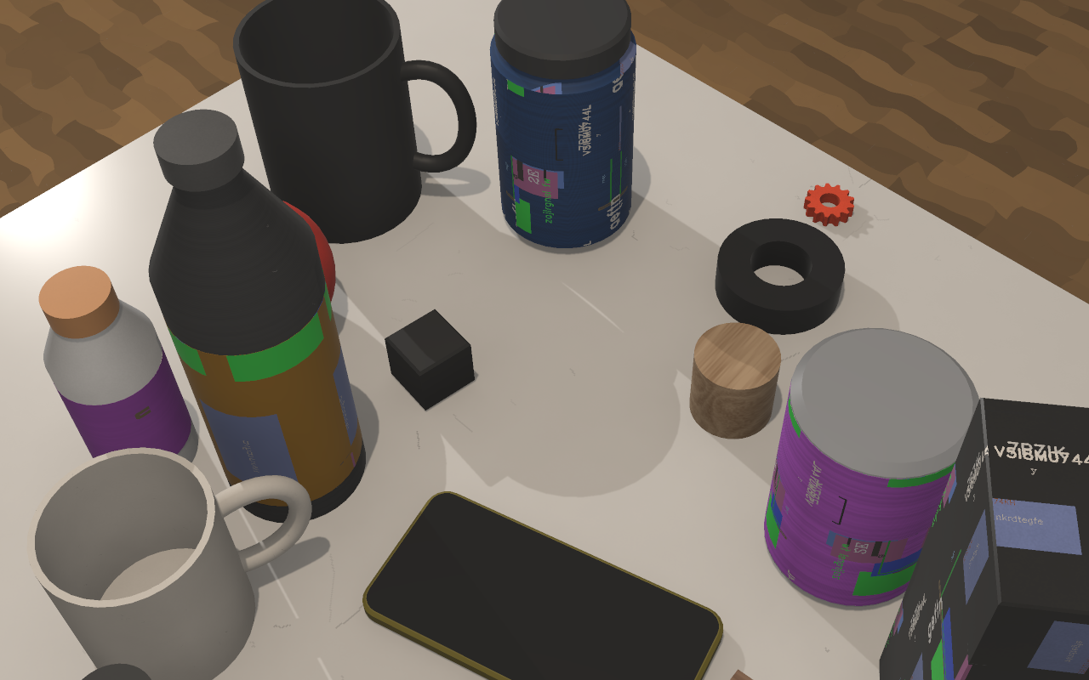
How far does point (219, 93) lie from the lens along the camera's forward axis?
808 millimetres

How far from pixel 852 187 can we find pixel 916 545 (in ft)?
0.879

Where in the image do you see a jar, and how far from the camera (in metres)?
(564, 117), 0.635 metres

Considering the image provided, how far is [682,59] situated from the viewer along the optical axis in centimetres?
197.1

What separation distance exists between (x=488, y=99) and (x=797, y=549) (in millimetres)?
369

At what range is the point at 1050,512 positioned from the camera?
381 millimetres

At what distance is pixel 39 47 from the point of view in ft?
6.680

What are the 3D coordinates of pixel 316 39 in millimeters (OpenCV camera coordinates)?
(-125, -166, 714)

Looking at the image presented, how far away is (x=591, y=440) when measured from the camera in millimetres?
632

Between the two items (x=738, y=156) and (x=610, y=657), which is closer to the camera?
(x=610, y=657)

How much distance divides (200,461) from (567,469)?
179 millimetres

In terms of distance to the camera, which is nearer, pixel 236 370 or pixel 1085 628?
pixel 1085 628

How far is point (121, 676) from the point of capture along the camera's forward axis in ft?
1.440

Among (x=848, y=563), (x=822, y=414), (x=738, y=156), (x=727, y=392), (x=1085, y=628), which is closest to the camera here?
(x=1085, y=628)

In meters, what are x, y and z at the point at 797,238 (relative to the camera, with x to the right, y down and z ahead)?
(0.135, -0.054, 0.688)

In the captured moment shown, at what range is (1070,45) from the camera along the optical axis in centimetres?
196.7

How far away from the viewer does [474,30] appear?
2.761ft

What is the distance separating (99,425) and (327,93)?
19.5 cm
